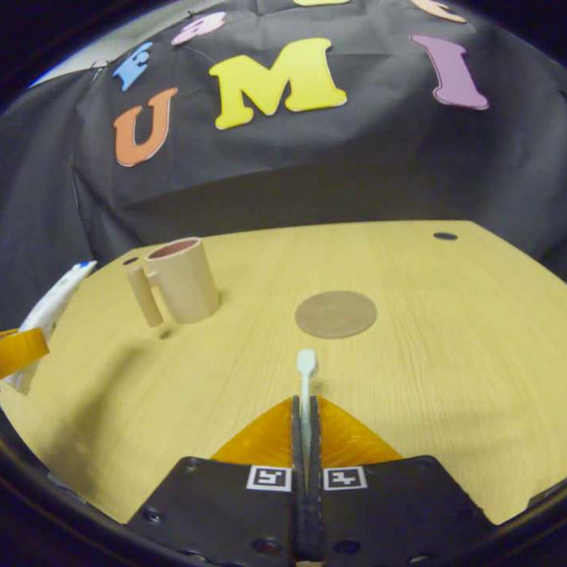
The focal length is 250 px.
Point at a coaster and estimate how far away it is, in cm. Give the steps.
Position in the image: (336, 313)
Endpoints: (295, 318), (376, 310)
Size in the image = sqrt((376 - 295)**2 + (318 - 310)**2) = 81 px
Real size ~ 9.0 cm
Distance from the camera = focal length * real size / size in the image = 250 * 9.0 / 81 = 27.8 cm
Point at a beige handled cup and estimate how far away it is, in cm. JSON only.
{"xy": [183, 279], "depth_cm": 25.8}
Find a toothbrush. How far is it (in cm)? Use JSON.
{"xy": [305, 378], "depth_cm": 15.3}
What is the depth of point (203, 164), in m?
0.594
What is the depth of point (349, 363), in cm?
20.6
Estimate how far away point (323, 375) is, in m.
0.197
